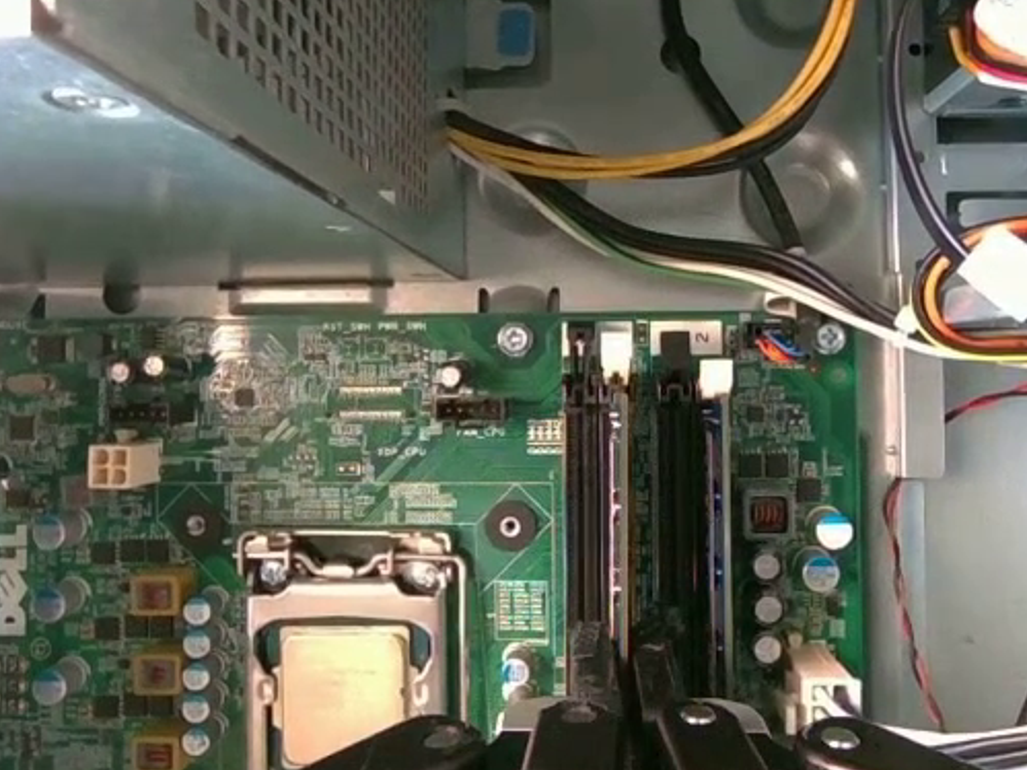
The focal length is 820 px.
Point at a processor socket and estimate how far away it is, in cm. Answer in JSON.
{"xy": [340, 678], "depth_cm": 18.4}
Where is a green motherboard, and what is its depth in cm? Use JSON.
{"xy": [371, 453], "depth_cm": 19.2}
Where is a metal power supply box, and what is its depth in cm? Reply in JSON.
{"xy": [225, 60], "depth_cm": 7.6}
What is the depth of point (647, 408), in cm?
17.7
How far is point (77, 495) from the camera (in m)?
0.189
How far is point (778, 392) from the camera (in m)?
0.188
